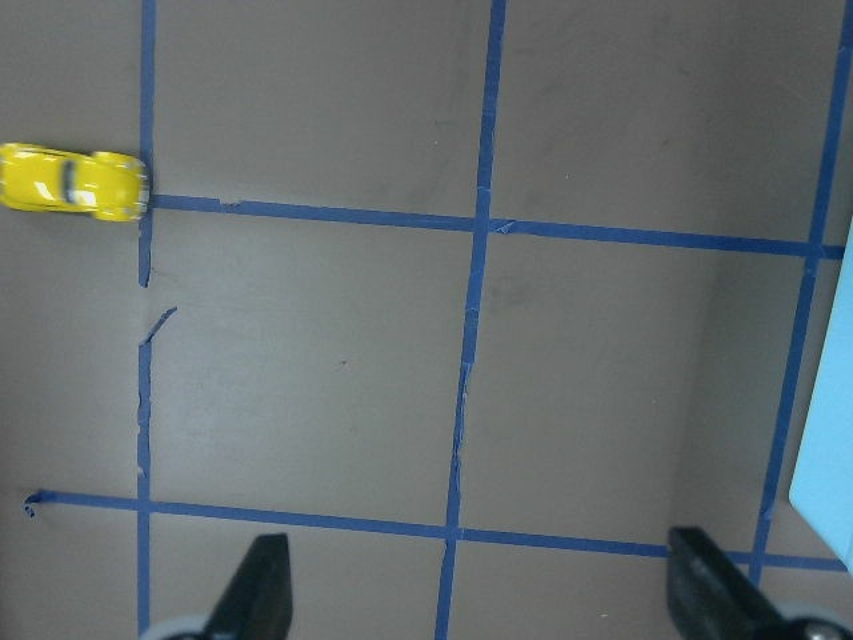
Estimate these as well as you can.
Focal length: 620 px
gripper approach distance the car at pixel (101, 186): 28.3cm
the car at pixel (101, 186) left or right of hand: Left
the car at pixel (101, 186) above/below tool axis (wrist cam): Up 12.0cm
